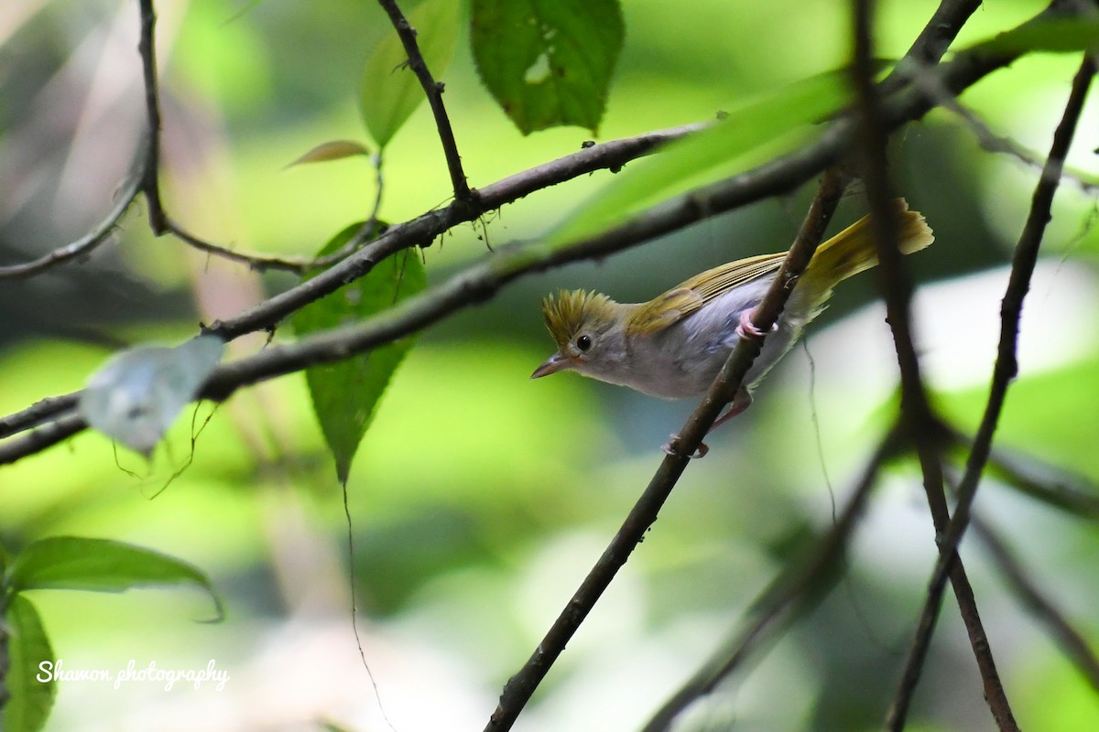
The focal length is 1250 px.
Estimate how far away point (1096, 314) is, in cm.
37.3
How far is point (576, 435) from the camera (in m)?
0.466
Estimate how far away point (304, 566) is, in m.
0.446
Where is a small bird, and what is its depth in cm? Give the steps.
Location: (705, 317)
Edges: (531, 376), (933, 238)
Span in pixels = √((933 - 531)² + (376 - 238)²) = 425 px
Physical span ≈ 12.0 cm
Depth = focal length × physical span / span in pixels = 1250 × 12.0 / 425 = 35.3 cm
